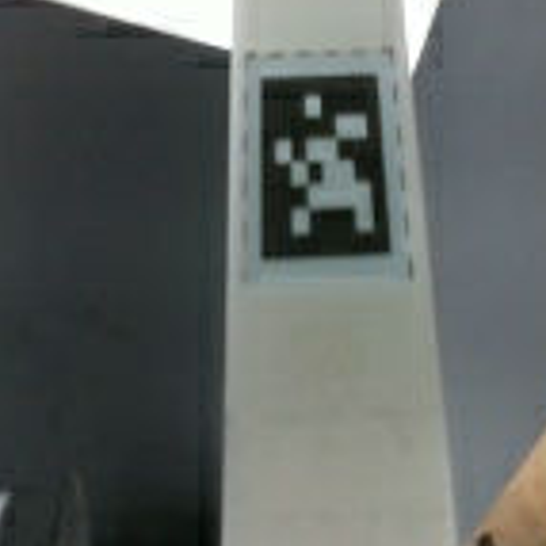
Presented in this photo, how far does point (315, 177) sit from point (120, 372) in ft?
0.814

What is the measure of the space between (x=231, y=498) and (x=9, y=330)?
253 mm

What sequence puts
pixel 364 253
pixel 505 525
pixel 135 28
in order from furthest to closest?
pixel 505 525 → pixel 135 28 → pixel 364 253

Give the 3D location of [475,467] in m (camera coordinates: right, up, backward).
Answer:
(0.131, -0.071, -0.392)

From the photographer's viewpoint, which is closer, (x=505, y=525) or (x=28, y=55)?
(x=28, y=55)

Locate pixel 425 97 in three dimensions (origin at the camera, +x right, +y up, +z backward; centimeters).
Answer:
(5.9, 3.8, -22.8)

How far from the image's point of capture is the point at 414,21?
6.76 inches

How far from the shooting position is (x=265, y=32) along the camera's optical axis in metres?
0.102

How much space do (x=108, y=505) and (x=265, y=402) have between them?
347 millimetres

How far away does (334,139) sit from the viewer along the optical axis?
0.096 metres

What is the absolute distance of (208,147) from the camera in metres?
0.240

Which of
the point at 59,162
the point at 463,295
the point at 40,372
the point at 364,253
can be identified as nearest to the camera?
the point at 364,253

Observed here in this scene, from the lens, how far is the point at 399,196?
9.3 cm

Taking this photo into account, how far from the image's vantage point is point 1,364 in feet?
1.042

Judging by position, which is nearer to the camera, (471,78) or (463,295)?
(471,78)

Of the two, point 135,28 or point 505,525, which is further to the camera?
point 505,525

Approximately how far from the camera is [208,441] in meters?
0.364

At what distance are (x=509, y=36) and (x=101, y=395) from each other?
0.762 feet

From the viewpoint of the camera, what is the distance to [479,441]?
0.373 metres

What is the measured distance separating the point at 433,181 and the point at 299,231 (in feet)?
0.568

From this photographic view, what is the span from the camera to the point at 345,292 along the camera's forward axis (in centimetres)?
8.9

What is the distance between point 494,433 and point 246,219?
0.314 m

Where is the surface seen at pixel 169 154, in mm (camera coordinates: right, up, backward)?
(-41, 27, -242)
